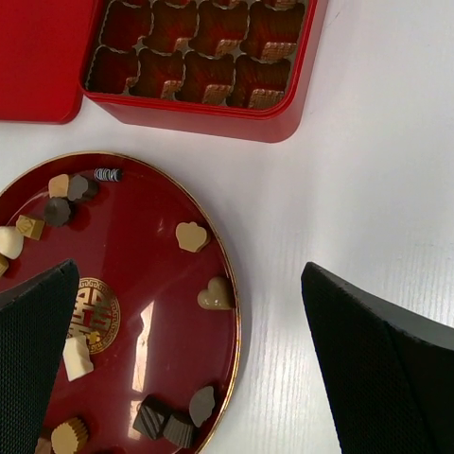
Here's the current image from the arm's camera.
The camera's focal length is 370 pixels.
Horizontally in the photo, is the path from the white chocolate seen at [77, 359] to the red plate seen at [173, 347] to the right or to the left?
right
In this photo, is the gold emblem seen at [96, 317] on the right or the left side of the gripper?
left
